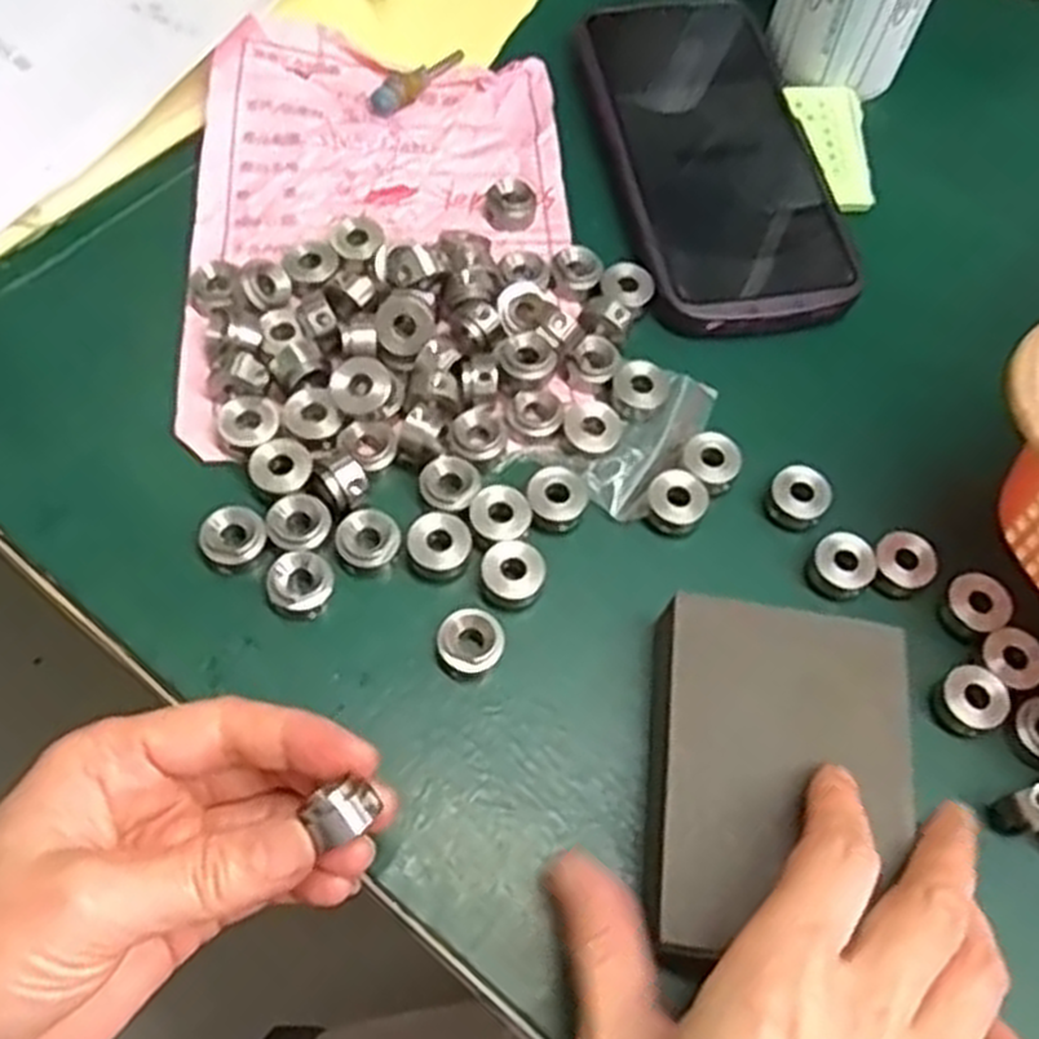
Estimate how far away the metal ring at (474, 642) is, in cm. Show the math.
Edges: (470, 607), (470, 677)
True size ~ 2.1 cm
Size in the image = 677 - 607 = 70 px
Focal length ~ 1000 px
Depth = focal length * true size / size in the image = 1000 * 2.1 / 70 = 30.0 cm
